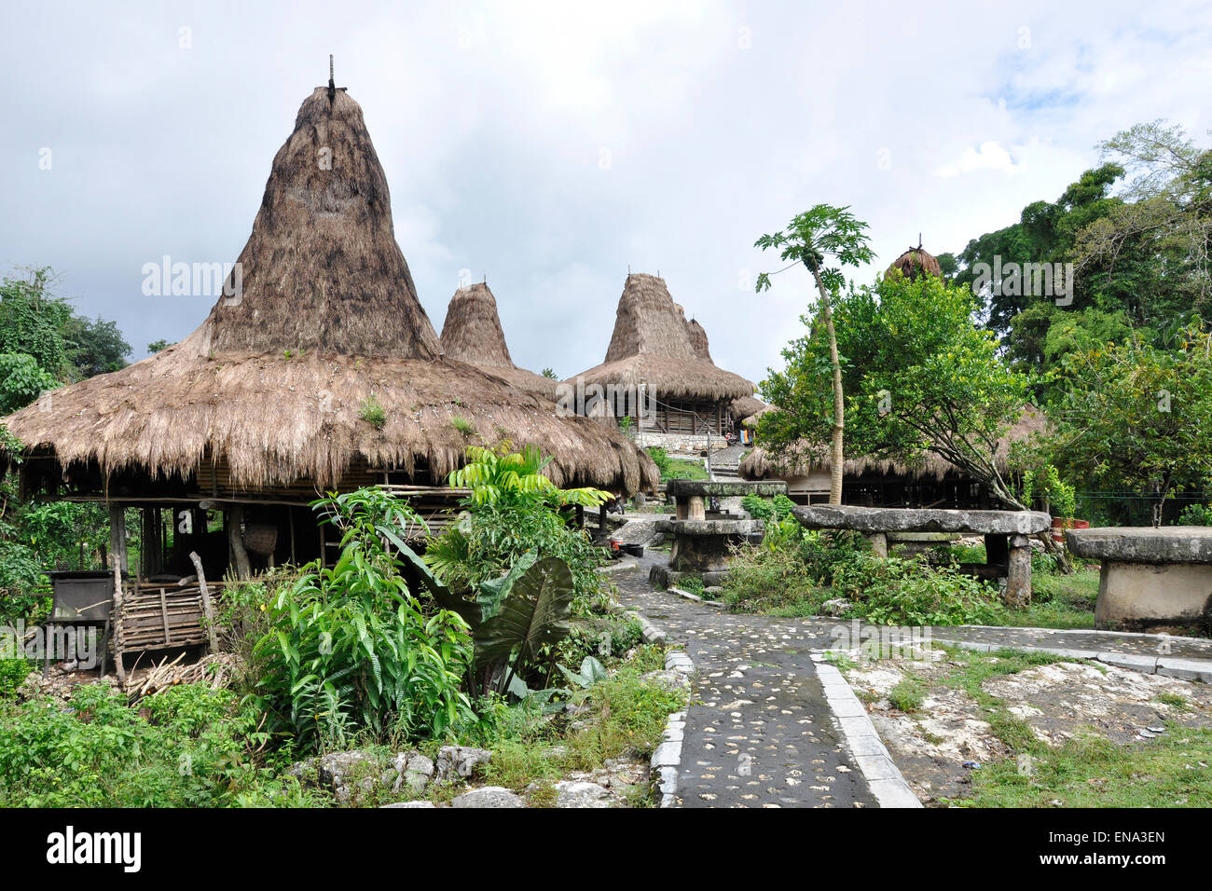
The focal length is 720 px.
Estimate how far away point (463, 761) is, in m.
4.500
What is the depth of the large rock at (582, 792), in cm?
400.4
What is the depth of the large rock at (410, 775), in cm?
434.0
